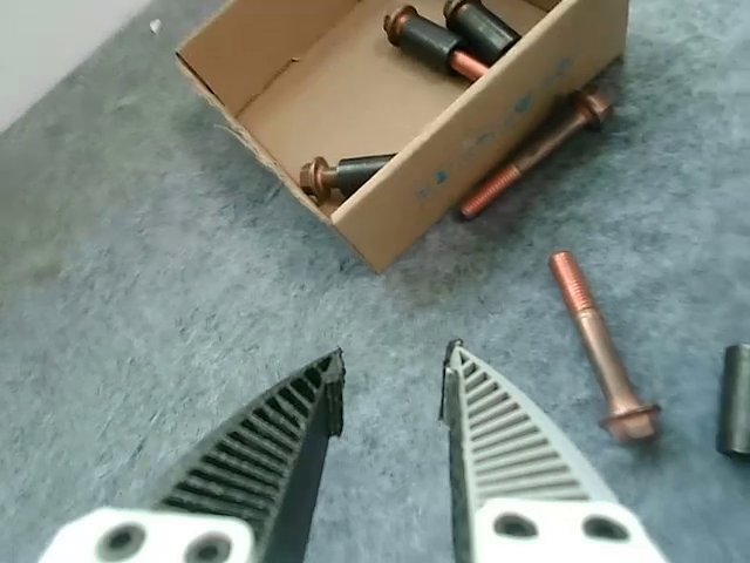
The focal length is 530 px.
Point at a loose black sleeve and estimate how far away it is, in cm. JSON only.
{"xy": [736, 400], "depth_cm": 16.3}
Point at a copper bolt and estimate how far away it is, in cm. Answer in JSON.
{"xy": [599, 345], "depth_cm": 18.7}
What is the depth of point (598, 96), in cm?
21.9
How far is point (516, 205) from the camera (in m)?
0.228
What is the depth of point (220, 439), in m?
0.096
